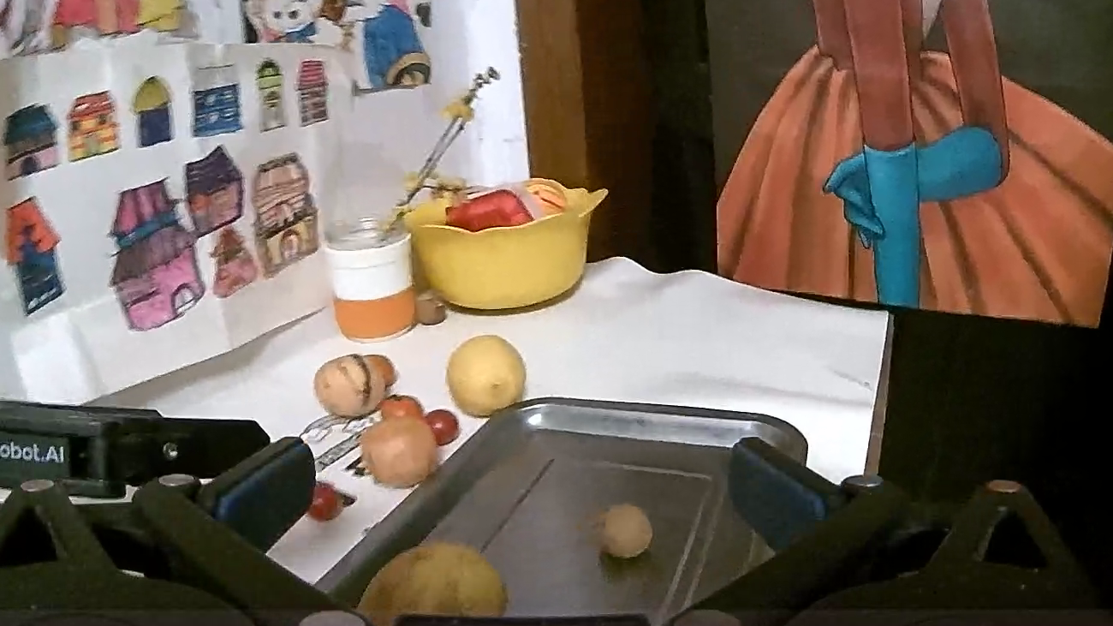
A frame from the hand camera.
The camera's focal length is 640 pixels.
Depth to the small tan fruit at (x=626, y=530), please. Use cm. 28.7 cm
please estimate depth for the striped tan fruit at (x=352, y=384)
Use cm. 43.5 cm
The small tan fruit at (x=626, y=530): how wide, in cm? 2.7 cm
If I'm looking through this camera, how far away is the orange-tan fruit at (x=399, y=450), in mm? 352 mm
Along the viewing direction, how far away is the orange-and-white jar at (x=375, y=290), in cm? 57.2 cm
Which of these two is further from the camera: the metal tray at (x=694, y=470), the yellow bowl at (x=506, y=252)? the yellow bowl
